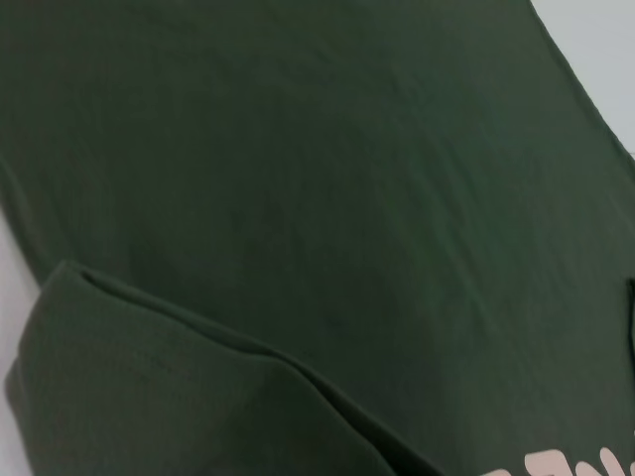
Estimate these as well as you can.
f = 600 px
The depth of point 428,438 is 292 mm.
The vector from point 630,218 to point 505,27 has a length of 221 mm.
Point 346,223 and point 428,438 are 123 mm apart.
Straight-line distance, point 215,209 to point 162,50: 114 mm.
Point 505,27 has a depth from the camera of 582 mm.
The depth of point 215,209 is 309 mm.
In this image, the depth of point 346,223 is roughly 346 mm.
